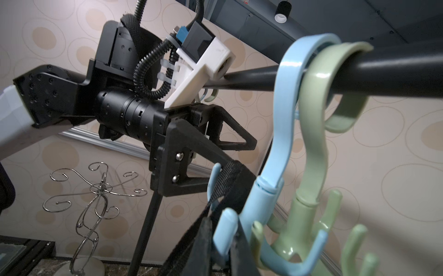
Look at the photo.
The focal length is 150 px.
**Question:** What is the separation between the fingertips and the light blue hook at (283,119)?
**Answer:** 69 mm

